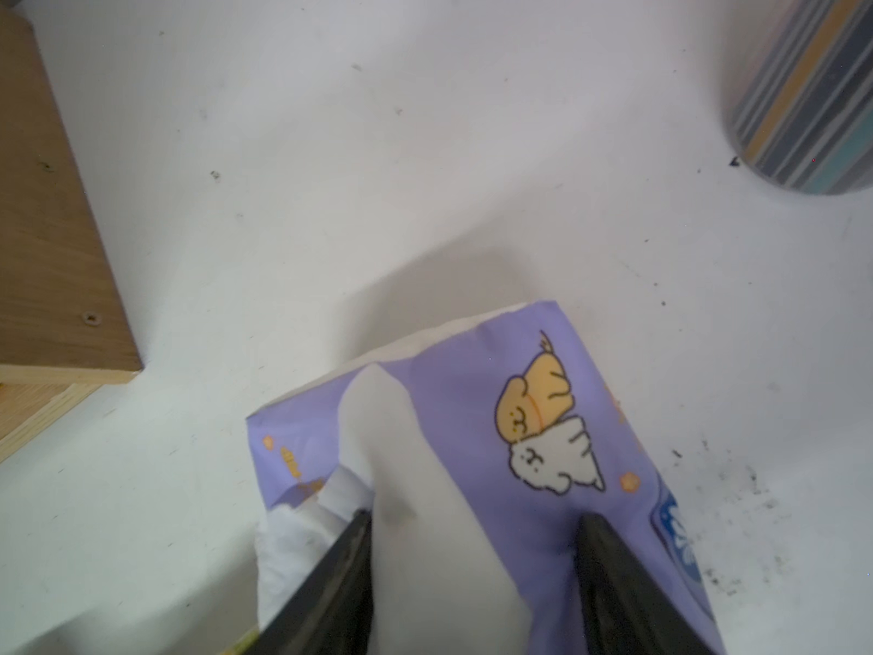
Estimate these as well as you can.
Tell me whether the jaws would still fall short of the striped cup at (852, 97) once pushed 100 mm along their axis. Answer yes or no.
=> No
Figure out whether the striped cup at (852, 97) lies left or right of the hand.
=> Right
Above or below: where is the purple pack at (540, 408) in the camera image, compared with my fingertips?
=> Above
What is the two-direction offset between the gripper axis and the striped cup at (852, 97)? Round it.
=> 10 cm to the right, then 10 cm up
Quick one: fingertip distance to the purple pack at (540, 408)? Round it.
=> 4 cm
